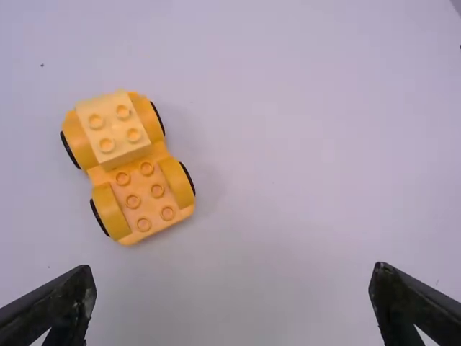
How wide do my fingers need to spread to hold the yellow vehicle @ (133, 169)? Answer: 5.2 cm
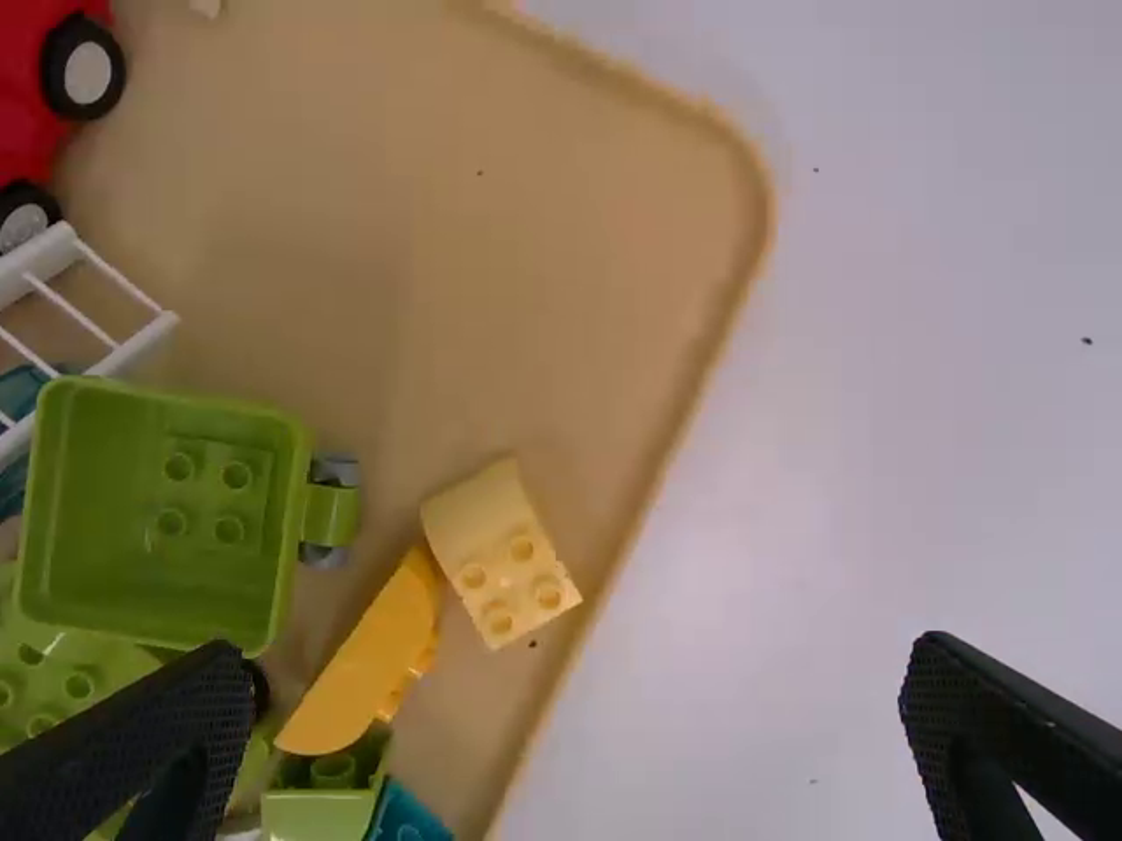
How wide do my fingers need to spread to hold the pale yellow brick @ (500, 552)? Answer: 3.3 cm
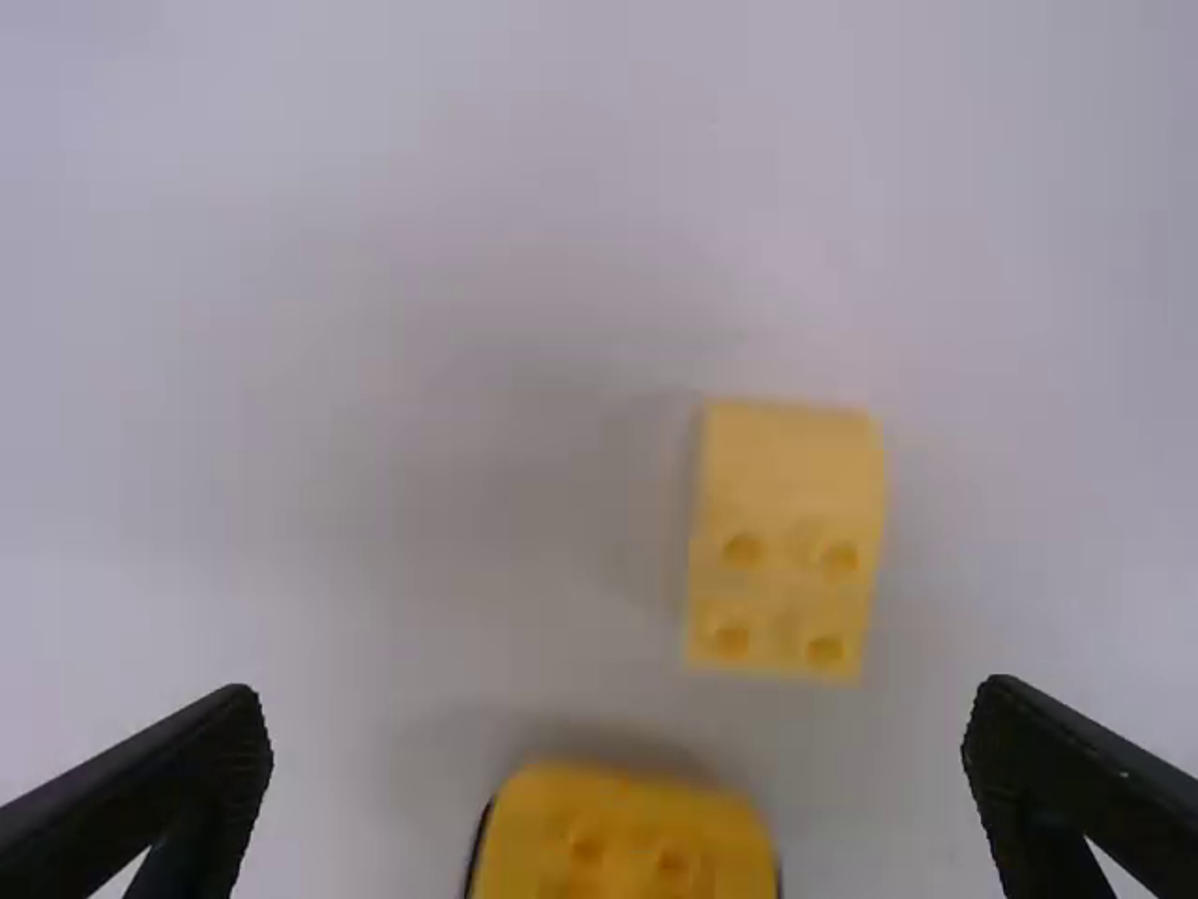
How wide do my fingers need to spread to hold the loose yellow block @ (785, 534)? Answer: 3.5 cm
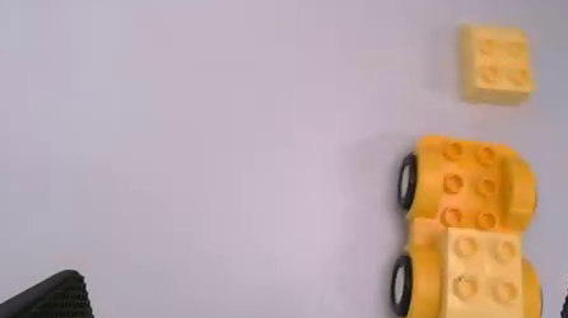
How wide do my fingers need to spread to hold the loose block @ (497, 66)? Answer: 3.8 cm
